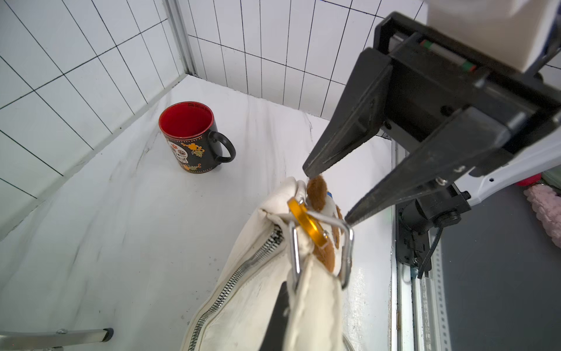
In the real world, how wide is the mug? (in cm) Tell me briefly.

A gripper closing on the mug needs an opening of about 9.9 cm.

